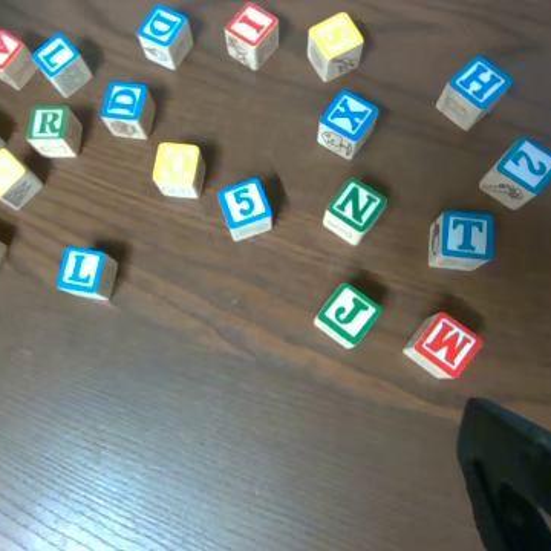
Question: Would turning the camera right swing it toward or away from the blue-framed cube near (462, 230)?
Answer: Toward

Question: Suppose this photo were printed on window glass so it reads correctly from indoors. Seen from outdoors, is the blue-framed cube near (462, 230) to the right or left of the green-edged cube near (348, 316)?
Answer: Left

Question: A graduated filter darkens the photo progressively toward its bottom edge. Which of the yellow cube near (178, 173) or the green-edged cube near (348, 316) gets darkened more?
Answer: The green-edged cube

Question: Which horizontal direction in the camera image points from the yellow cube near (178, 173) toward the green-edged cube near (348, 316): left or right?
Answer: Right

